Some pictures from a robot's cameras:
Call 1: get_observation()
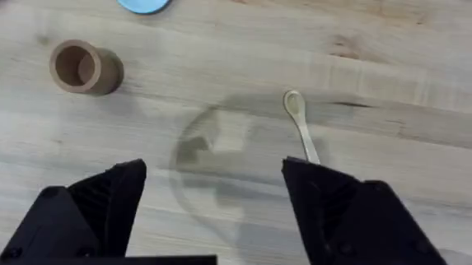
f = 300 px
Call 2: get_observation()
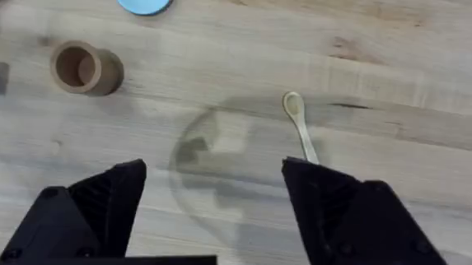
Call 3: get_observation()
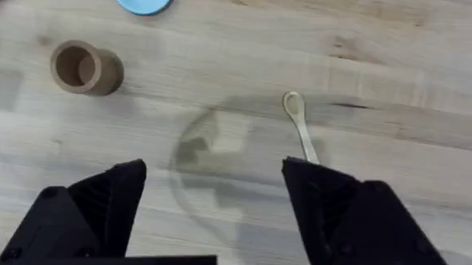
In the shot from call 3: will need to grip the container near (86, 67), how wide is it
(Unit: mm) 55 millimetres.
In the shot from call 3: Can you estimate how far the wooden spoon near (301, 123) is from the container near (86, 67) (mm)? 291 millimetres.
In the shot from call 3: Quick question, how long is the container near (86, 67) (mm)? 86 millimetres.
